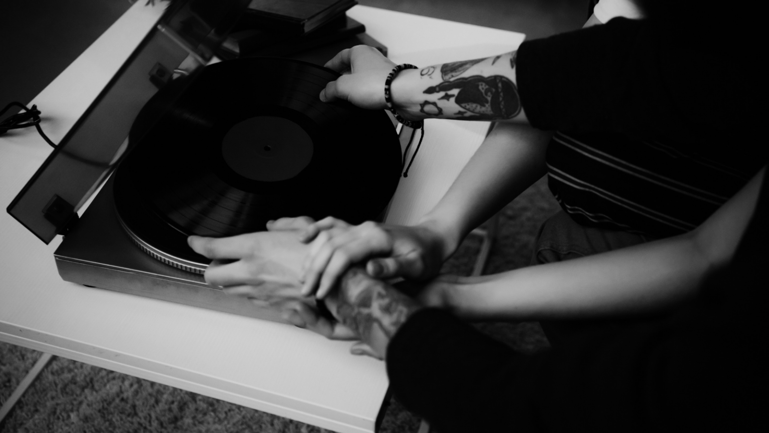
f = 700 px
breadth of the beaded bracelet at pixel (x=390, y=96) (meters) = 0.066
the vinyl record at pixel (x=253, y=157) overall length (meters) = 0.295
depth at the striped shirt at pixel (x=638, y=183) (meters) = 0.720
